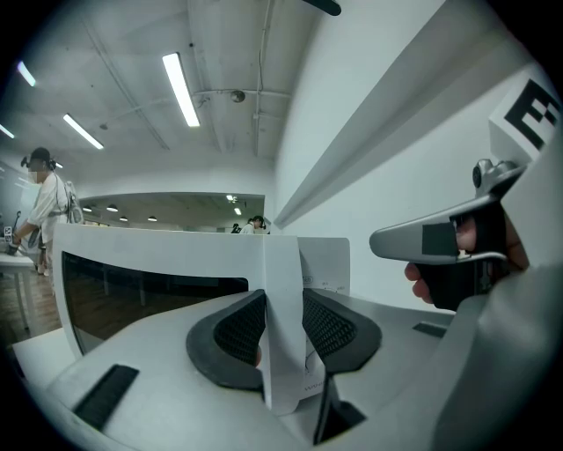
Input: Judge whether the spot at pixel (320, 163) lies more than 0.5 m away from the camera. Answer in JSON.
Output: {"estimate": true}
Input: I'd like the distance from the camera to the spot at pixel (241, 216). Use metres. Answer in JSON.
Output: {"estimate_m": 5.32}
Input: How far into the scene is the spot at pixel (281, 171), counting from the camera, in metres? Answer in JSON.
Output: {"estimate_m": 1.90}
Input: Ranking the spot at pixel (230, 135) and the spot at pixel (316, 204) by distance from the camera, which comes out farther? Answer in JSON.
Output: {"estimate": "spot at pixel (230, 135)"}
Input: Depth reading at the spot at pixel (193, 166), in metres? Answer in JSON.
Output: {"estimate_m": 2.62}
Input: How far away from the viewer does the spot at pixel (366, 169) sit, in metres? Answer in JSON.
Output: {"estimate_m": 0.55}
Input: Can you measure the spot at pixel (193, 166) to the spot at pixel (230, 135), in metres? Answer in JSON.
Output: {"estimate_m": 1.17}
